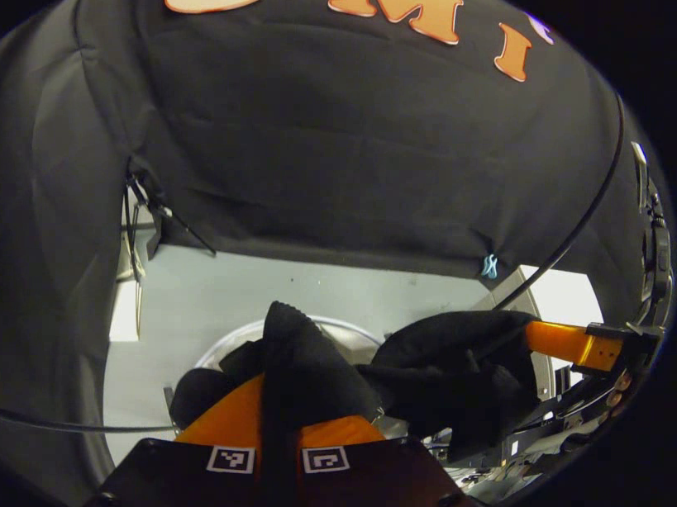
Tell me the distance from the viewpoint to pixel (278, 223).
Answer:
Its depth is about 1021mm.
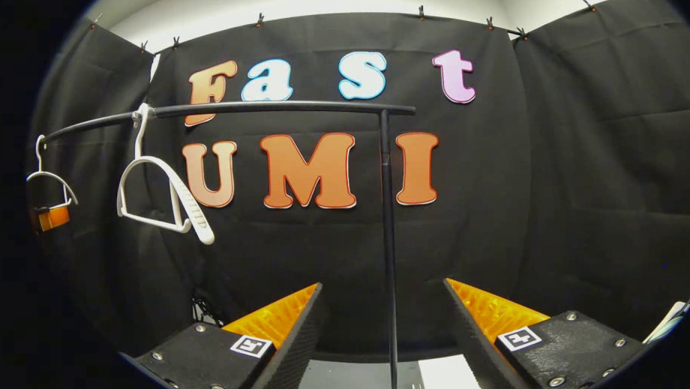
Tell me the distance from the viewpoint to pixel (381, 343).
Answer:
Its depth is about 1073mm.
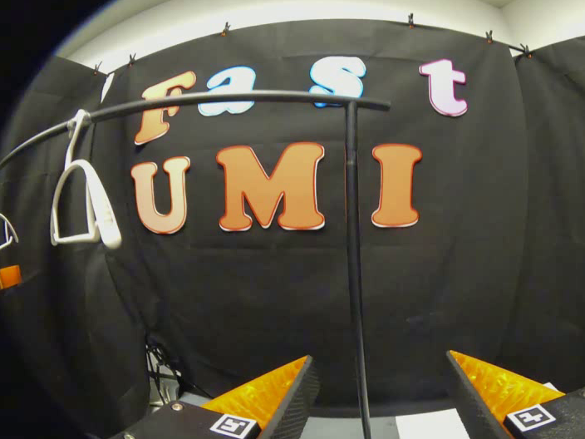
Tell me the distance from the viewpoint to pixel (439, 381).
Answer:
Its depth is about 906mm.
